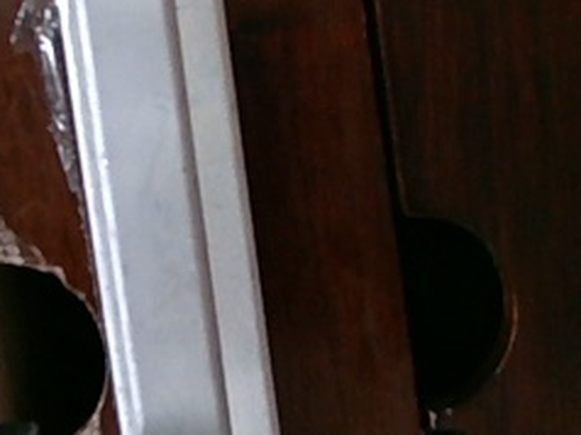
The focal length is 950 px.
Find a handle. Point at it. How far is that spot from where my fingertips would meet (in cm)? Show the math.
Where the fingertips would meet: at (215, 417), depth ≈ 16.3 cm
Handle: at (157, 245), depth ≈ 16.3 cm
Forward = object depth - fingertip depth = 16.3 - 16.3 = 0.0 cm
Right of the fingertips ≈ -1.0 cm
Down from the fingertips ≈ -3.0 cm
Distance = √(forward² + right² + down²) = √(0.0² + (-1.0)² + (-3.0)²) = 3.2 cm
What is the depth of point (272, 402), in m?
0.175
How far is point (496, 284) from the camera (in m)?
0.192
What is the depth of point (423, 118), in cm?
18.8
